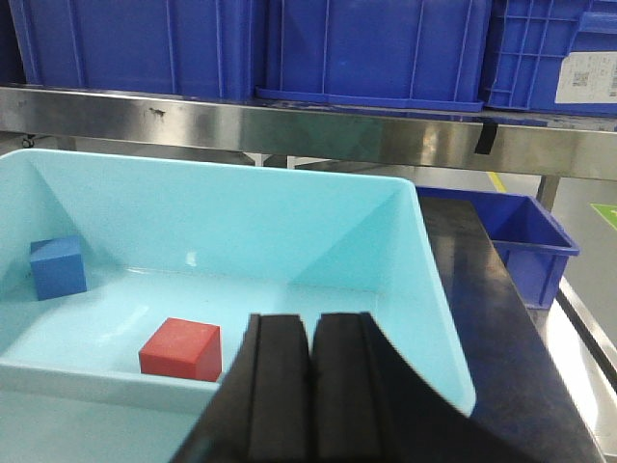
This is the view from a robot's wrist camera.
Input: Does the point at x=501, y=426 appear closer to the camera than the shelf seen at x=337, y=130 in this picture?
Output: Yes.
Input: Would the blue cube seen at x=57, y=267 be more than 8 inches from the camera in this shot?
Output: Yes.
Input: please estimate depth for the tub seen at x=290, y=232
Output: Around 15.1 inches.
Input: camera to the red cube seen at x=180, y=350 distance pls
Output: Around 10.6 inches.
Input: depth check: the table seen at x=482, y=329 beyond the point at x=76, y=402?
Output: Yes.
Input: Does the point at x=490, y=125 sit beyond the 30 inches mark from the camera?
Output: No.
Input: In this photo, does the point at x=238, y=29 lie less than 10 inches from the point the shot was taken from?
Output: No.
